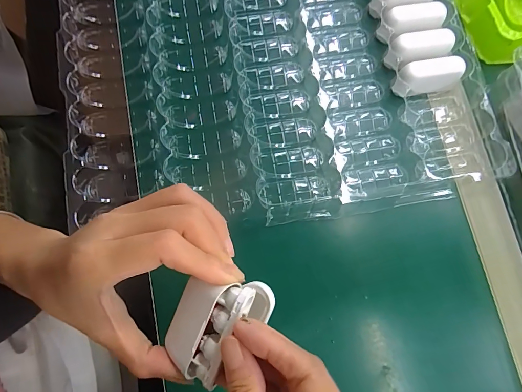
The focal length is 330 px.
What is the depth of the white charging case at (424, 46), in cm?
32.7
